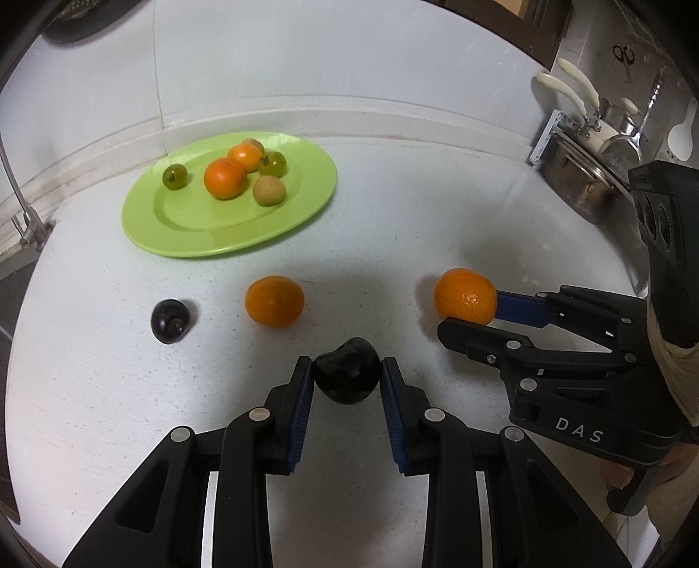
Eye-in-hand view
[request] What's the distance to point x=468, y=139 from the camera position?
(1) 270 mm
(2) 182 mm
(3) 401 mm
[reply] (3)
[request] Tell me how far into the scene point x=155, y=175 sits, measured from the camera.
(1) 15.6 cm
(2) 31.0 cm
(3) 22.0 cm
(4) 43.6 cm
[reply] (3)
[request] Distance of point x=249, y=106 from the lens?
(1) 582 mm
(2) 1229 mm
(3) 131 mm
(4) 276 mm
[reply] (4)
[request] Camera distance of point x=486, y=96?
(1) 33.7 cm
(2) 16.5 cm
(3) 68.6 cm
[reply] (1)
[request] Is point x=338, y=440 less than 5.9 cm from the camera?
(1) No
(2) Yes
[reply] (1)
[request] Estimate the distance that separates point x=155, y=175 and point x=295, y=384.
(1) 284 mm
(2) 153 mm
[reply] (1)
